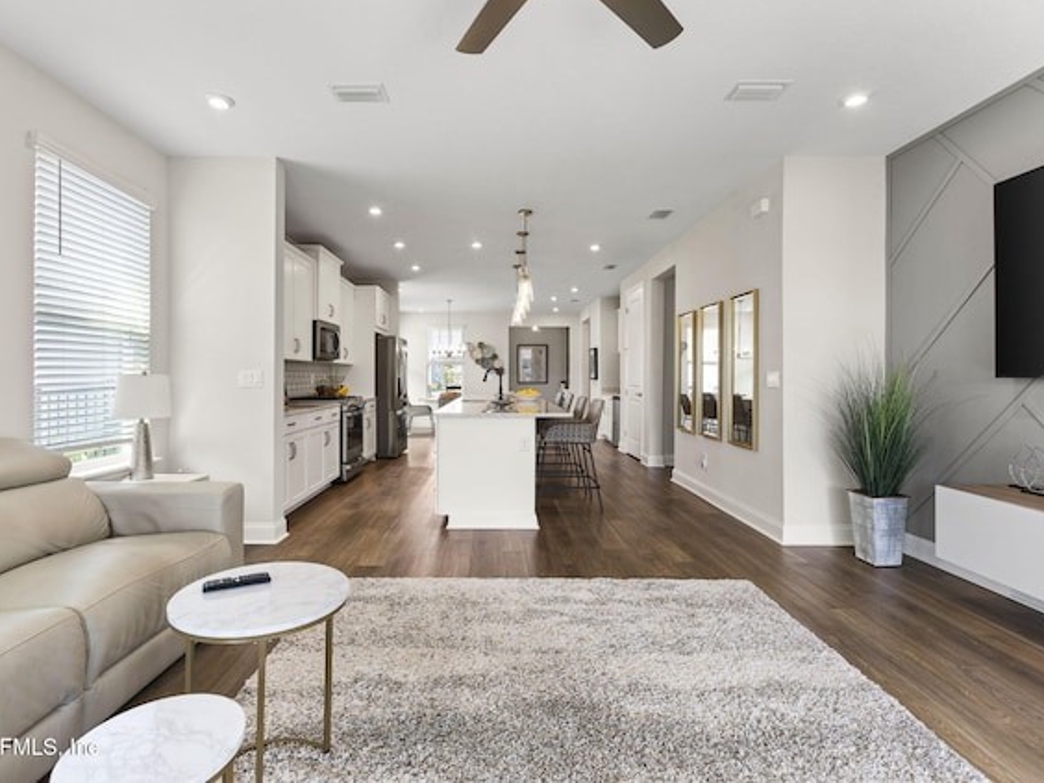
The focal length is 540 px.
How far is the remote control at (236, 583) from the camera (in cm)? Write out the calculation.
Opposite edges: (201, 587), (270, 576)
Physical size parallel to the image plane ≈ 20.5 cm
Apparent size = sqrt((270 - 201)^2 + (587 - 576)^2) = 70 px
Depth = focal length * physical size / apparent size = 540 * 20.5 / 70 = 158.1 cm
